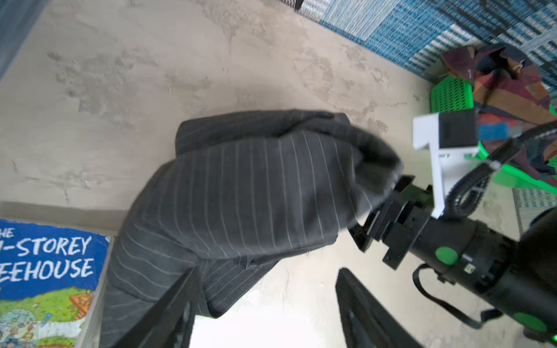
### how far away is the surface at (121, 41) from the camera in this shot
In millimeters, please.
303 mm

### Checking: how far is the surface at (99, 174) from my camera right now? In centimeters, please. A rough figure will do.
26 cm

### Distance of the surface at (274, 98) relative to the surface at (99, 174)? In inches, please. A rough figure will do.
11 in

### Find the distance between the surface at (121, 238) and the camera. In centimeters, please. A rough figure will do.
20 cm

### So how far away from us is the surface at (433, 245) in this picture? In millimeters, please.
184 mm

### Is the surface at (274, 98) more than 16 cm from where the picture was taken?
yes

